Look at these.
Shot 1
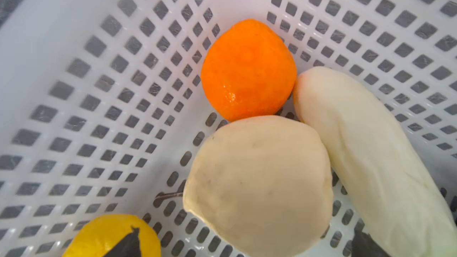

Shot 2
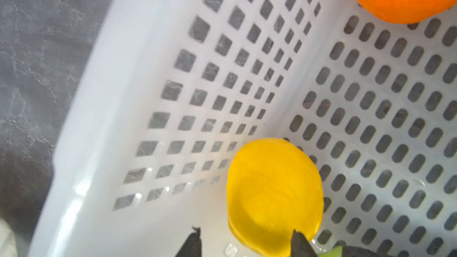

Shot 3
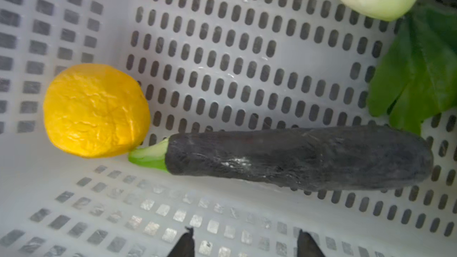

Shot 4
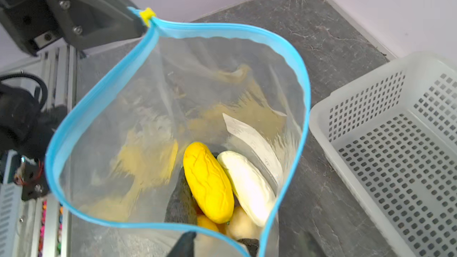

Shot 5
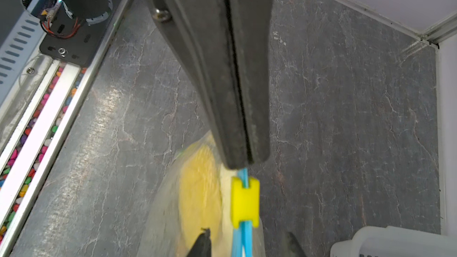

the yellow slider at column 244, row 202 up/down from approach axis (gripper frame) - 3 cm up
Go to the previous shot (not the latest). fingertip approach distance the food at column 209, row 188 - 17 cm
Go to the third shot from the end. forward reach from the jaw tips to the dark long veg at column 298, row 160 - 4 cm
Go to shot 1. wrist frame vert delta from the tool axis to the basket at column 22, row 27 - 7 cm up
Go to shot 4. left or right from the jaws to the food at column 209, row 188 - Left
